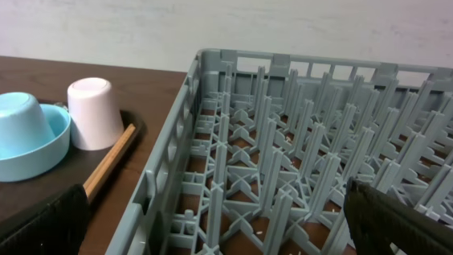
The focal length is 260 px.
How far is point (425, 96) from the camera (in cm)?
41.8
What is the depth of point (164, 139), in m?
0.23
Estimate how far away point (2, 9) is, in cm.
59.9
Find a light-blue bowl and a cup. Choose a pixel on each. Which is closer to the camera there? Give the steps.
Light-blue bowl: pixel (18, 167), depth ≈ 28.8 cm
Cup: pixel (97, 125), depth ≈ 34.6 cm
Comparison: 28.8 < 34.6
Closer to the camera: light-blue bowl
